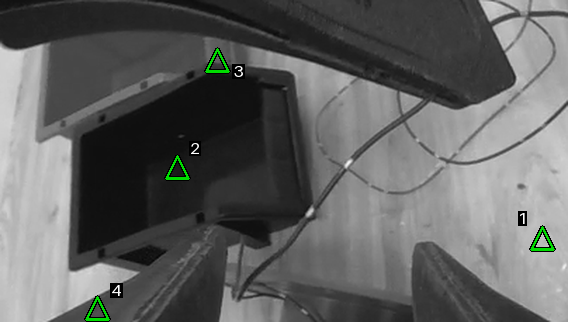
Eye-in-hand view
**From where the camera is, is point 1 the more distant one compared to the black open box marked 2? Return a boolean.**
False

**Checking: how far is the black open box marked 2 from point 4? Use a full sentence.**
Point 4 lies at a distance from the black open box marked 2 of about 44.2 centimetres.

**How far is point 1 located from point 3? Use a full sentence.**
The vector from point 1 to point 3 has a length of 28.3 centimetres.

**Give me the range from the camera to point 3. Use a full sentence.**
In this image, the depth of point 3 is roughly 49.8 centimetres.

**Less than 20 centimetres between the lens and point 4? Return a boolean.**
True

